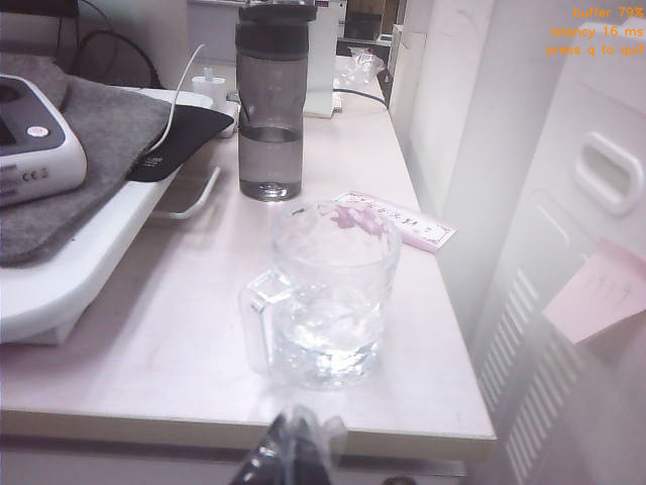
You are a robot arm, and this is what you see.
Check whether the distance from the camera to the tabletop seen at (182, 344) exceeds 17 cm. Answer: yes
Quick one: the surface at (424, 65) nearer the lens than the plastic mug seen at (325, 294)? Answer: no
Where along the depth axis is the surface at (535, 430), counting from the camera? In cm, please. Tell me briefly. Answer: 43.7 cm, roughly.
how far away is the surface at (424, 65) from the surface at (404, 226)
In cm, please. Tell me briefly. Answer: Looks like 37.6 cm.
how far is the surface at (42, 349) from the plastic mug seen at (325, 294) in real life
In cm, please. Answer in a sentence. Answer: It's about 19.7 cm.
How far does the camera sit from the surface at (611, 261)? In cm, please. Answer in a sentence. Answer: The surface at (611, 261) sits about 33.8 cm away.
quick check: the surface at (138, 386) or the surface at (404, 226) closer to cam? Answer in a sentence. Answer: Pretty sure it's the surface at (138, 386).
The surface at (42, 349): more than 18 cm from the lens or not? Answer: yes
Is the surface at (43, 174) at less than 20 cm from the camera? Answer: no
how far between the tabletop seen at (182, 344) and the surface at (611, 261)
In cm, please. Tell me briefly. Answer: Around 31.4 cm.
